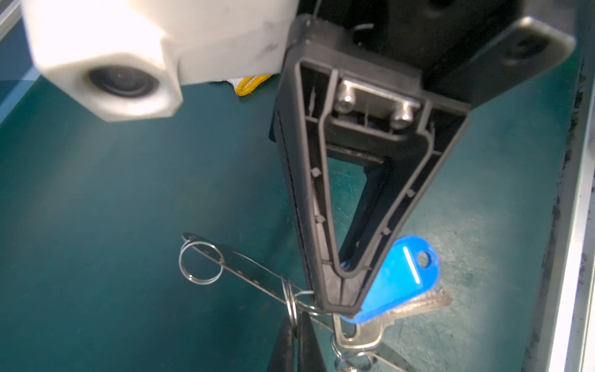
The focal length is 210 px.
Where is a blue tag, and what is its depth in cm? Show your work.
Position in the image: (403, 279)
Edge pixels: (375, 317), (429, 244)
Size in pixels = √((429 − 375)² + (317 − 244)²) = 91 px
True size ≈ 3.5 cm
Depth = focal length × true size ÷ size in pixels = 210 × 3.5 ÷ 91 = 8.1 cm
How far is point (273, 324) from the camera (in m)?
0.193
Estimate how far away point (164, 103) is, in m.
0.070
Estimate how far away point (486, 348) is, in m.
0.165
